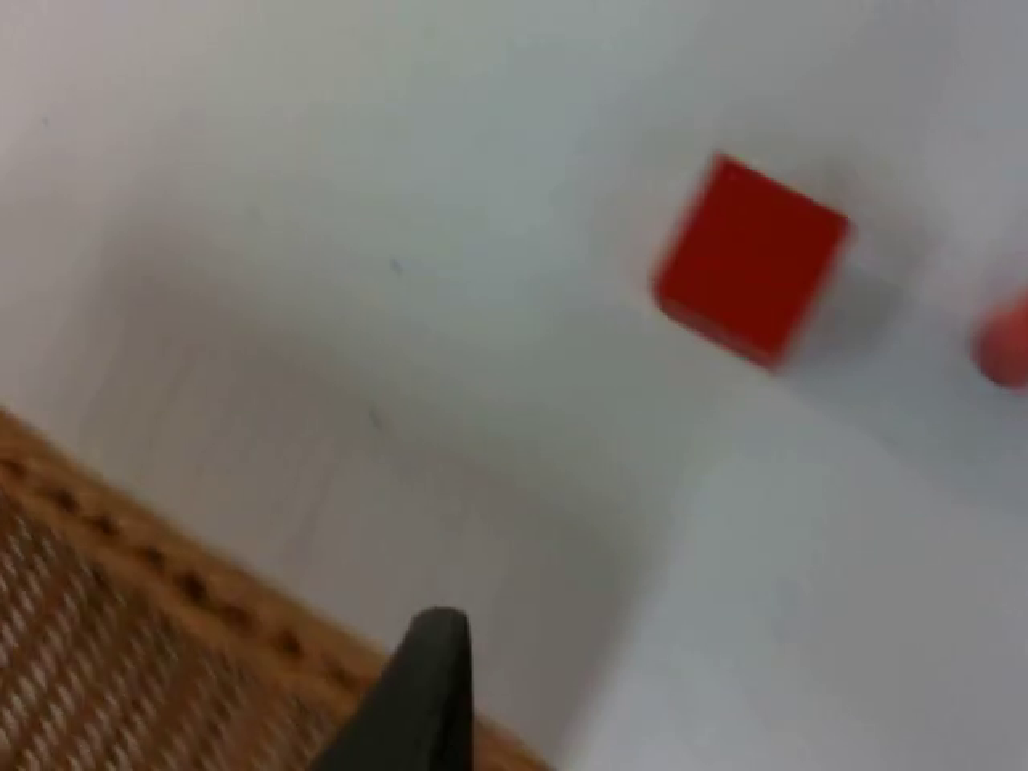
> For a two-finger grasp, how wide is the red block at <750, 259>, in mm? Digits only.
50
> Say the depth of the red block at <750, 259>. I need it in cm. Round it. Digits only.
32
